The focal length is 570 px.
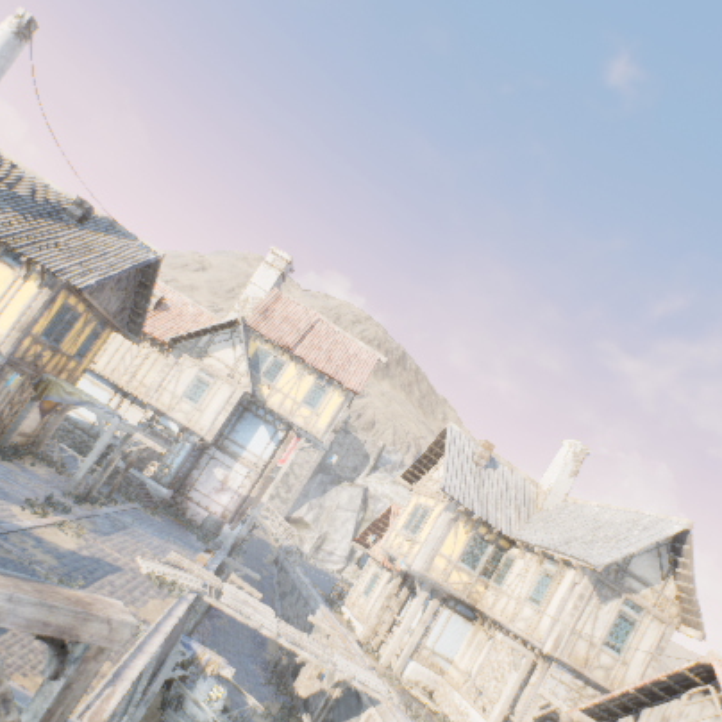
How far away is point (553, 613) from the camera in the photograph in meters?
17.9

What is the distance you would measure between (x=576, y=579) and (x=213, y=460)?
58.7ft

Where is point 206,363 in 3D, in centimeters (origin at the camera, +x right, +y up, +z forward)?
(-773, -29, 2861)

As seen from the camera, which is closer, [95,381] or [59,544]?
[59,544]

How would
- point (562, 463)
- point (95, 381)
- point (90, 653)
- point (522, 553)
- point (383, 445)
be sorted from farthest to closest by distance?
point (383, 445) > point (95, 381) > point (562, 463) > point (522, 553) > point (90, 653)

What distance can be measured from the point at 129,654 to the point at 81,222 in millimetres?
15533

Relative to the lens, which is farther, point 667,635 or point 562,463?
point 562,463

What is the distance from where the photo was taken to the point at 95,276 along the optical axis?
18.2 m

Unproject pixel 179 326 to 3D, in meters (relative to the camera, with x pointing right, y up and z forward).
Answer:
(-9.71, 1.69, 30.82)

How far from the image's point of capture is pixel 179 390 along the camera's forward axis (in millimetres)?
27972

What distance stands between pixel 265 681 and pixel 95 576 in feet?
43.1

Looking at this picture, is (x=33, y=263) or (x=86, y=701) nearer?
(x=86, y=701)

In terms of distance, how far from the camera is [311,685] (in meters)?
22.1

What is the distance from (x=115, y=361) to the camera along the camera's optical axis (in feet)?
96.1

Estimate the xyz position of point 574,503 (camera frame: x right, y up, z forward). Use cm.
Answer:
(899, -609, 2368)

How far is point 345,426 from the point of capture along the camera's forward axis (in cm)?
6546

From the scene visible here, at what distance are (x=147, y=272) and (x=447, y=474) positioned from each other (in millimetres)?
13852

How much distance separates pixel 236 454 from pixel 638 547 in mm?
18651

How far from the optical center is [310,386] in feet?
95.8

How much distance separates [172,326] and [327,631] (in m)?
17.4

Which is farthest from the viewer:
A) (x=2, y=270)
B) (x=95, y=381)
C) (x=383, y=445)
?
(x=383, y=445)

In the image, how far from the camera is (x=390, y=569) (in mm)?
25772

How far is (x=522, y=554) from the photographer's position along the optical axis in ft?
69.1
